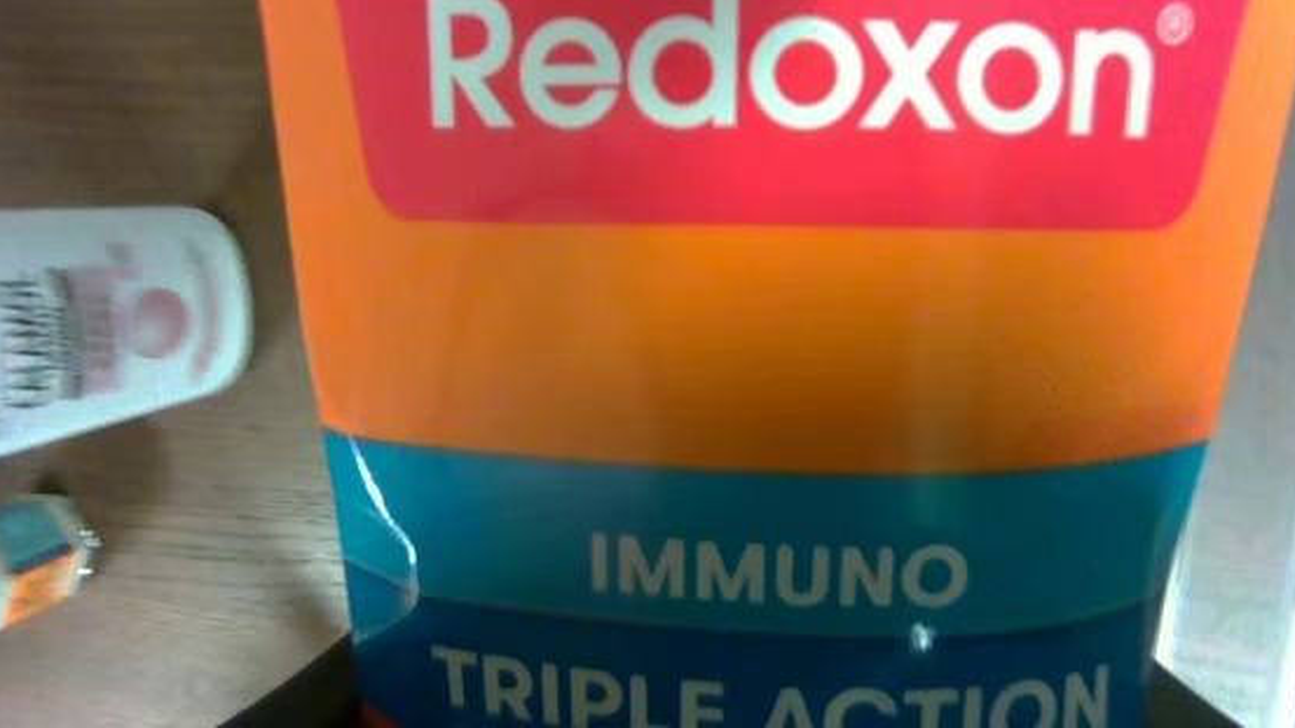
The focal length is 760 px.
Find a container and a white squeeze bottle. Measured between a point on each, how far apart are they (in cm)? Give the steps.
Container: pixel (1254, 553), depth ≈ 19.6 cm
White squeeze bottle: pixel (104, 298), depth ≈ 21.1 cm
Gap in the image plane ≈ 31.9 cm
Depth gap = 21.1 − 19.6 = 1.5 cm
Distance = √(gap in the image plane² + depth gap²) = √(31.9² + 1.5²) = 31.9 cm
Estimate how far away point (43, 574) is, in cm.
27.8
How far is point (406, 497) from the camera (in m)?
0.060
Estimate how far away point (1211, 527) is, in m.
0.198
